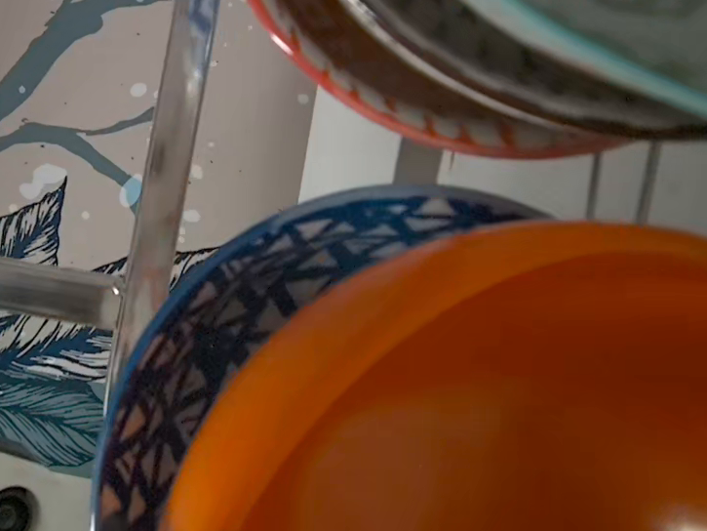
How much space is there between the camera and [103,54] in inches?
21.51

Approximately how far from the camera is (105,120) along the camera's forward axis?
0.556 m

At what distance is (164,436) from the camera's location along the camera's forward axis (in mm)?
121

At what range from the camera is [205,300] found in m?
0.121

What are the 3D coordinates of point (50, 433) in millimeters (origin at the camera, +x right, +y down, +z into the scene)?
(-277, 148, 579)

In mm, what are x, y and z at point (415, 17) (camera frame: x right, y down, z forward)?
(8, -33, 96)

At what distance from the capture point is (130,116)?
1.847ft

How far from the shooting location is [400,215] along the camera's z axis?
12.8cm

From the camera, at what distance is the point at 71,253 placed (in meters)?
0.562

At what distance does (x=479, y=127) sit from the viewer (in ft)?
0.413

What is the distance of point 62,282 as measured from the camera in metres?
0.163
